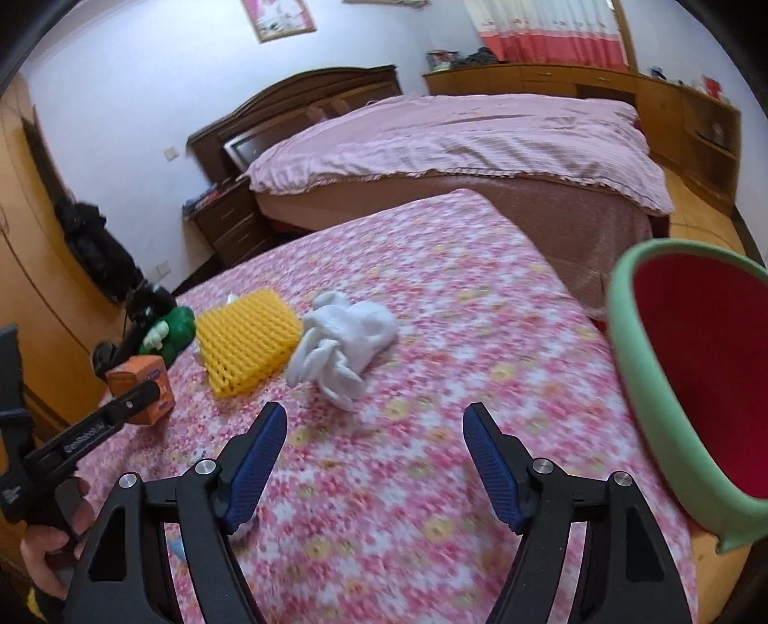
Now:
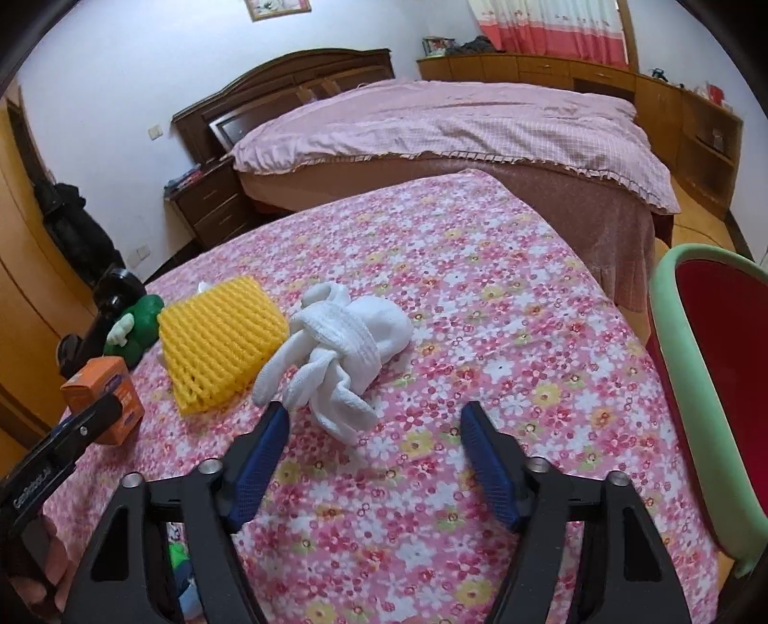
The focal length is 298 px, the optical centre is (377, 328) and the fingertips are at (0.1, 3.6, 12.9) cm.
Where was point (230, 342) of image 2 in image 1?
[256, 340]
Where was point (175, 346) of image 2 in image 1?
[211, 344]
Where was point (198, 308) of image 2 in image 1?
[229, 314]
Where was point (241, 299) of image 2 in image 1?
[264, 307]
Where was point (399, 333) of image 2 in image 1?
[388, 329]
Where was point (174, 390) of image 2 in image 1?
[210, 378]
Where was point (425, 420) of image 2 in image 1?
[404, 392]
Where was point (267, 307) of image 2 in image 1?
[286, 313]
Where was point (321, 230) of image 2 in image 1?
[331, 249]
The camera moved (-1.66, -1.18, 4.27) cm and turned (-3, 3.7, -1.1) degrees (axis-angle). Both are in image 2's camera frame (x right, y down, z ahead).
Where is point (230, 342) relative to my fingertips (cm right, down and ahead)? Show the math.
Match in image 1: (256, 340)
Lens distortion: small
Corrected for the turn = (256, 340) rotated by (3, -3.7, 1.1) degrees = (233, 322)
Parallax in y = 322 − 342 = -20 px
Pixels from centre = 322 − 328 = -6 px
Depth = (focal length × move down − pixels from centre × move ahead) ÷ parallax = (298 × (-1.18) − (-6) × 4.27) ÷ (-20) = (-351.64 − (-25.62)) ÷ (-20) = -326.02 ÷ (-20) = 16.3 cm
Right of the camera ≈ -8.8 cm
Down from the camera ≈ 0.9 cm
Offset = (right, down, depth) − fingertips = (-8.8, 0.9, 16.3) − (0.1, 3.6, 12.9) = (-8.9, -2.7, 3.4) cm
Between the fingers? no
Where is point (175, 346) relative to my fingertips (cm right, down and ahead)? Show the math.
Match in image 1: (211, 344)
Lens distortion: significant, but it mostly cancels in the depth
Corrected for the turn = (211, 344) rotated by (3, -3.7, 1.1) degrees = (185, 325)
Parallax in y = 325 − 346 = -21 px
Pixels from centre = 325 − 328 = -3 px
Depth = (focal length × move down − pixels from centre × move ahead) ÷ parallax = (298 × (-1.18) − (-3) × 4.27) ÷ (-21) = (-351.64 − (-12.81)) ÷ (-21) = -338.83 ÷ (-21) = 16.1 cm
Right of the camera ≈ -13.1 cm
Down from the camera ≈ 1.2 cm
Offset = (right, down, depth) − fingertips = (-13.1, 1.2, 16.1) − (0.1, 3.6, 12.9) = (-13.2, -2.4, 3.2) cm
Between the fingers? no
